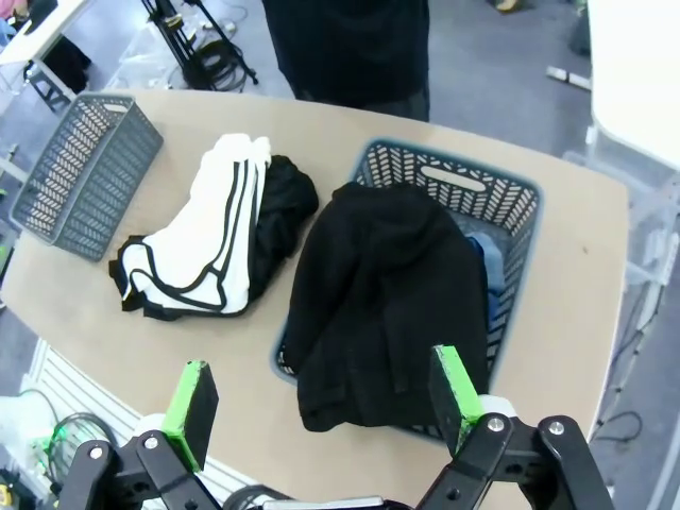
Input: Looking at the picture, what's the actual width of the black garment seen at (390, 284)?
a) 0.191 meters
b) 0.409 meters
c) 0.042 meters
d) 0.089 meters
Output: a
